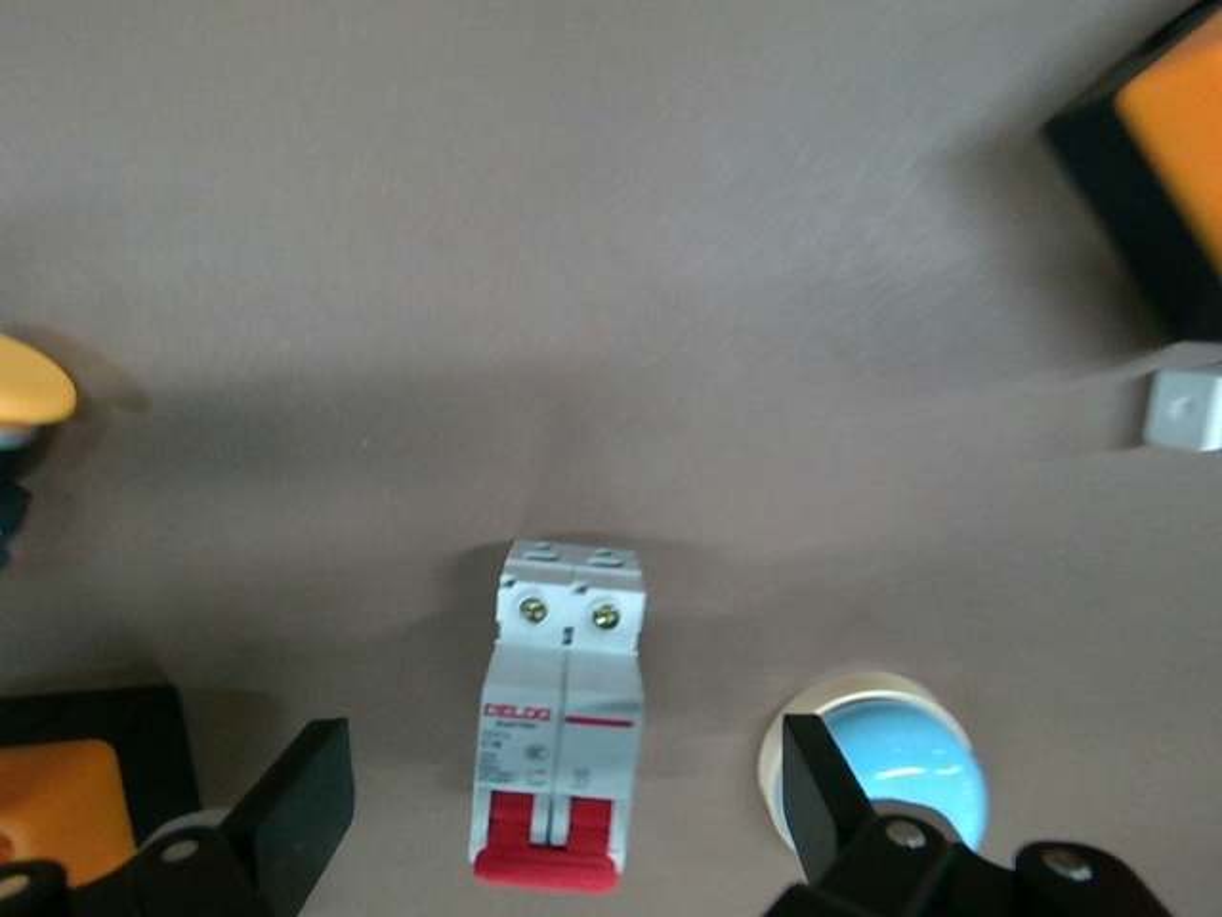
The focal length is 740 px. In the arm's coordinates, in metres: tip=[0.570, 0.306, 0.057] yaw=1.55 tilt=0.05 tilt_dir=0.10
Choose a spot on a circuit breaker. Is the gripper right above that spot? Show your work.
Circuit breaker: at (560, 738)
Going straight down, the gripper lands at: (566, 730)
Gap right in the image ≈ -0.001 m
Gap up in the image ≈ -0.001 m
Image right, in the arm's axes = (cos(yaw), sin(yaw)) = (cos(1.55), sin(1.55)) = (0.021, 1.000)
Image up, in the arm's axes = (-sin(yaw), cos(yaw)) = (-1.000, 0.021)
Move = gap right × image right + gap up × image up = -0.001 × (0.021, 1.000) + (-0.001) × (-1.000, 0.021) = (0.001, -0.001) m
Target = tip + move = (0.570, 0.306) + (0.001, -0.001) = (0.571, 0.305) m
Distance to move = √(0.001² + (-0.001)²) = 0.001 m
Lined up (within 0.02 m)? 0.001 < 0.02, so yes
